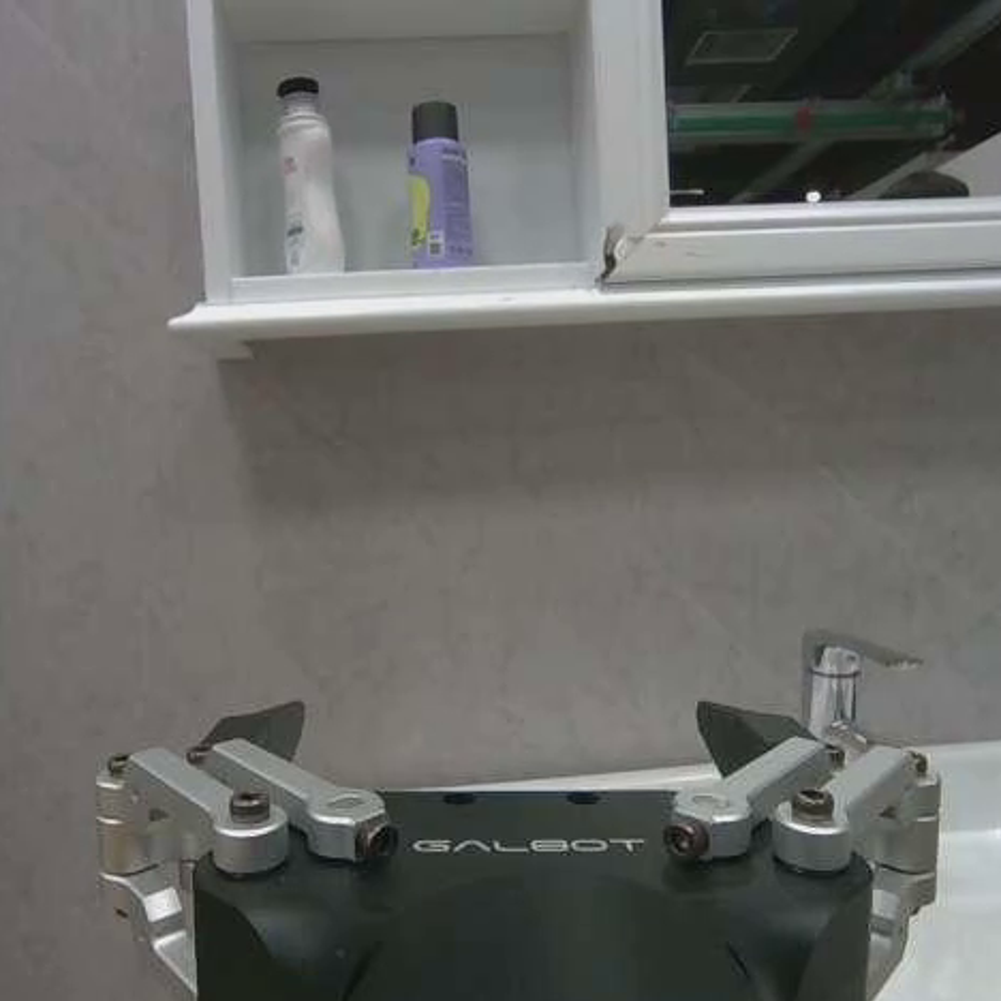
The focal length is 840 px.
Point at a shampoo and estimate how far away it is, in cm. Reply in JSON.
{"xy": [439, 189], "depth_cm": 59.7}
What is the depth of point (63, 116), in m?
0.67
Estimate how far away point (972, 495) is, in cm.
72.3
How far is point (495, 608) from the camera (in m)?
0.71
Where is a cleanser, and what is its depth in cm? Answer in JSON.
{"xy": [306, 180], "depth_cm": 60.9}
